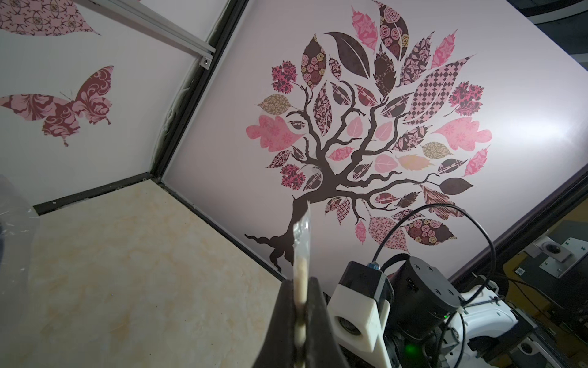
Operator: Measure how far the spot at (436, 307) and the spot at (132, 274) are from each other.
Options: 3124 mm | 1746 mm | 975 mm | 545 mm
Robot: 545 mm
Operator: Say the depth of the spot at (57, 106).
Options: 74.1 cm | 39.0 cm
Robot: 39.0 cm
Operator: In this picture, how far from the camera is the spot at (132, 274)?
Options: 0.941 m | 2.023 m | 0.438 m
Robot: 0.438 m
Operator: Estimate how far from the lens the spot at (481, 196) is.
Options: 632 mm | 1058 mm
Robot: 632 mm
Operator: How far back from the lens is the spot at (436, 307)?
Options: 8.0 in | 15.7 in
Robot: 8.0 in
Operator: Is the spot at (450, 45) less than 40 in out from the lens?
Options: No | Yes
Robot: Yes
